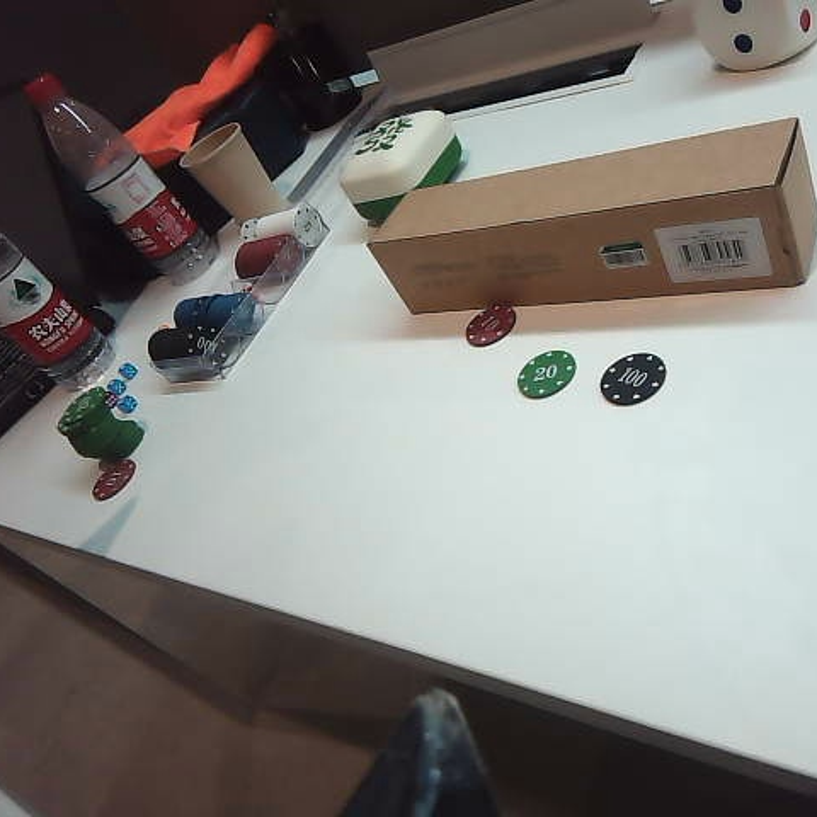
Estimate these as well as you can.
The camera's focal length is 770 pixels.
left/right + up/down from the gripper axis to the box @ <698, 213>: Right by 10.7 centimetres / down by 5.0 centimetres
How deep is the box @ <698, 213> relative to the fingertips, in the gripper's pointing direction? Around 35.7 centimetres
